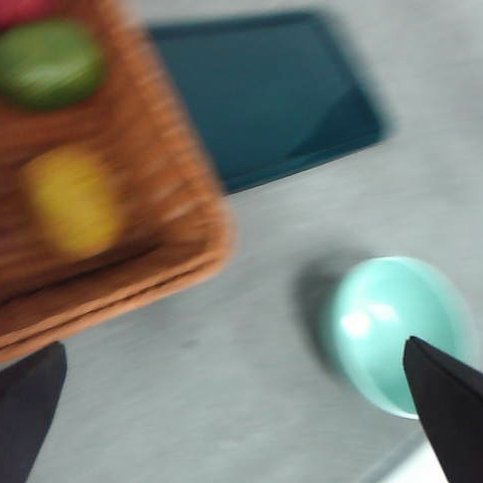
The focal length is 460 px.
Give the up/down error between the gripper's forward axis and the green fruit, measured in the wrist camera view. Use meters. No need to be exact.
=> up by 0.07 metres
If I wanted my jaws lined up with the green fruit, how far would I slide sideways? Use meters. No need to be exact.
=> left by 0.12 metres
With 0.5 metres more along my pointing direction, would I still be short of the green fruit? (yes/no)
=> no
